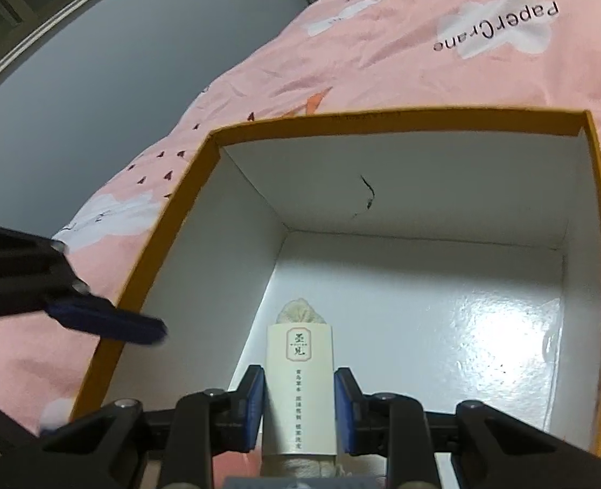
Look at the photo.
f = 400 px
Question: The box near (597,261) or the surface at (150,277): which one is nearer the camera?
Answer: In this photo, of the box near (597,261) and the surface at (150,277), the one closer to the camera is the box near (597,261).

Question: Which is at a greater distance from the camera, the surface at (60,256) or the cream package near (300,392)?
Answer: Of the surface at (60,256) and the cream package near (300,392), the camera is farther from the surface at (60,256).

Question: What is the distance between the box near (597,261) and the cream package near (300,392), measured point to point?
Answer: As the crow flies, the box near (597,261) to the cream package near (300,392) is 4.8 in.

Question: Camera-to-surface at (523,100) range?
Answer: The surface at (523,100) has a depth from the camera of 12.5 in.

